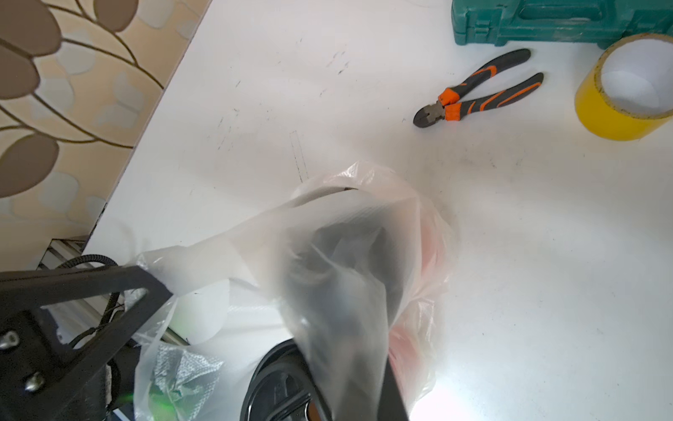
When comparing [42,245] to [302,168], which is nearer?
[302,168]

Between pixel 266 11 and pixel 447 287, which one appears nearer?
pixel 447 287

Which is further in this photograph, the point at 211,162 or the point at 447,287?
the point at 211,162

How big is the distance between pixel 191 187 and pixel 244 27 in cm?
27.7

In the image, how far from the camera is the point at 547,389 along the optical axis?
269 mm

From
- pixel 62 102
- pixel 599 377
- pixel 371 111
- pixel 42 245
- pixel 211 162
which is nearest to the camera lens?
pixel 599 377

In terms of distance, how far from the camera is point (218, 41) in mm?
528

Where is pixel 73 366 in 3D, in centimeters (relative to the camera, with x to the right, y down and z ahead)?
(-13.5, 7.5, 16.5)

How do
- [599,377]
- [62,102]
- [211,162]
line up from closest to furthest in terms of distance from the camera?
[599,377] < [211,162] < [62,102]

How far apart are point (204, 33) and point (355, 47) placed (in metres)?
0.304

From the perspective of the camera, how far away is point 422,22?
393 mm

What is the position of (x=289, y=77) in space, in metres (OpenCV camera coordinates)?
(-0.071, -0.197, 0.457)

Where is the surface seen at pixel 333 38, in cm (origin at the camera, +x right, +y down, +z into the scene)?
(-0.2, -25.1, 44.1)

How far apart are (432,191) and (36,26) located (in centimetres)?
61.2

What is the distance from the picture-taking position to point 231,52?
51.2 centimetres

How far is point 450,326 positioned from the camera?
0.312 m

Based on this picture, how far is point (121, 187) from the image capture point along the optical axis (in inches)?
21.13

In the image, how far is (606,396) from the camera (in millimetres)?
251

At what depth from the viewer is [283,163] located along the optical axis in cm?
43.0

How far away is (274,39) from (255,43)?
3.6 centimetres

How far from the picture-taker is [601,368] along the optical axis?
0.256 metres

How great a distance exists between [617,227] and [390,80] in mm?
317

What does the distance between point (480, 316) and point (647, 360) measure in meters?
0.154
